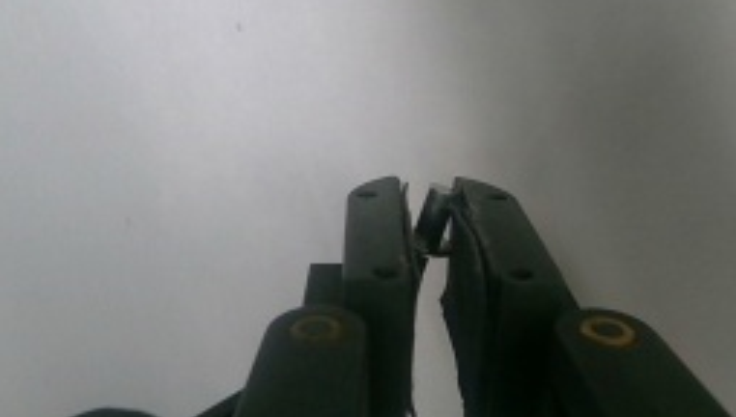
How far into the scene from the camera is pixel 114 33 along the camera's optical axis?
136 millimetres

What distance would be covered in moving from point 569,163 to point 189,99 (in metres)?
0.09

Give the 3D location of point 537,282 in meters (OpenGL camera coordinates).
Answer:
(0.021, -0.009, -0.076)

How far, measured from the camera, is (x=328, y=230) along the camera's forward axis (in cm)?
14.1

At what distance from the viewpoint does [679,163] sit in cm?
14.1

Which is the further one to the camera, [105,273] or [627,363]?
[105,273]

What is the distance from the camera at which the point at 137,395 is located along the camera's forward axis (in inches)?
5.65

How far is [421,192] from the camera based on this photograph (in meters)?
0.14

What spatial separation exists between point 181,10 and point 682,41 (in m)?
0.11

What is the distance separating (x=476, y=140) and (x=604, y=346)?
7.8 cm

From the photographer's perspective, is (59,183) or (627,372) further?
(59,183)

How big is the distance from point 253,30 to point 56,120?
4.7 cm

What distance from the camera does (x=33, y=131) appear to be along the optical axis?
0.450 ft

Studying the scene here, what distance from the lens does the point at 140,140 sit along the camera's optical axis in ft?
0.45

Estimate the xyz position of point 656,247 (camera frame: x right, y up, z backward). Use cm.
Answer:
(6.6, -0.9, -14.3)

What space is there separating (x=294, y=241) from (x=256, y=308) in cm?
1.7

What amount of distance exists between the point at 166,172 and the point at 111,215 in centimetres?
1.6

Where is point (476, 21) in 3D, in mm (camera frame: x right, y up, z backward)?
(24, 41, -137)

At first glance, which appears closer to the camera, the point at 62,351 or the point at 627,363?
the point at 627,363

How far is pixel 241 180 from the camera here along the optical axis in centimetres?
13.9

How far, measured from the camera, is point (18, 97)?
0.448ft
